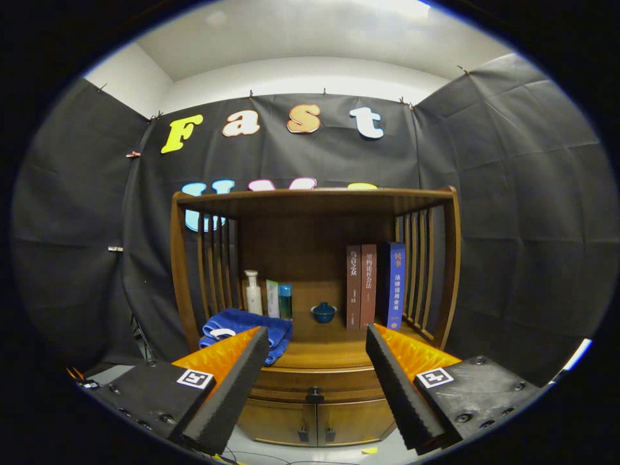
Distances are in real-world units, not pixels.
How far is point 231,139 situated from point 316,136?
19.70 inches

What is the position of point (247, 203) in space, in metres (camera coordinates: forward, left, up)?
(0.427, 0.130, 0.070)

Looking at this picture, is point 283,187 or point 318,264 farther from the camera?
point 283,187

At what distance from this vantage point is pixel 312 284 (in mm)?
686

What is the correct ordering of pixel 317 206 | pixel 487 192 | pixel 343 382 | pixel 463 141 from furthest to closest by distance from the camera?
pixel 463 141 > pixel 487 192 > pixel 317 206 > pixel 343 382

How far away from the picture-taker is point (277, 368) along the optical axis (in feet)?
1.094

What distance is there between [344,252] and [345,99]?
1.226 metres

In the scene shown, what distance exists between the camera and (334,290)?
2.228 feet

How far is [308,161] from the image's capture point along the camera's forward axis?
1079 mm

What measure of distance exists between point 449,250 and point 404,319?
30.7 centimetres

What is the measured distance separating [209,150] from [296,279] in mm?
1010

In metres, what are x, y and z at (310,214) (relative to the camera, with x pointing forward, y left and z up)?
(0.636, -0.001, 0.064)

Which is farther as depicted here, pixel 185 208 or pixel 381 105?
pixel 381 105

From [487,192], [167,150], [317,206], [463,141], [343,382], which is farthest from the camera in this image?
[167,150]

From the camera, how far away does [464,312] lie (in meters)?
0.740

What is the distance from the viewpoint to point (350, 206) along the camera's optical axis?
19.57 inches

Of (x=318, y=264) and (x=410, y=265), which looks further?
(x=318, y=264)

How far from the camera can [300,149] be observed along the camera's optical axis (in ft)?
3.570

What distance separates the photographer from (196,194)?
104.5 centimetres

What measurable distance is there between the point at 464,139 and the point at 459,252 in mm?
946

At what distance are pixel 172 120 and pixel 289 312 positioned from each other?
163.8 centimetres

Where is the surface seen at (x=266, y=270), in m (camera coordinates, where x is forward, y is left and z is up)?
(0.701, 0.150, -0.149)

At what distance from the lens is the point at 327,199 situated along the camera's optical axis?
40.3 cm
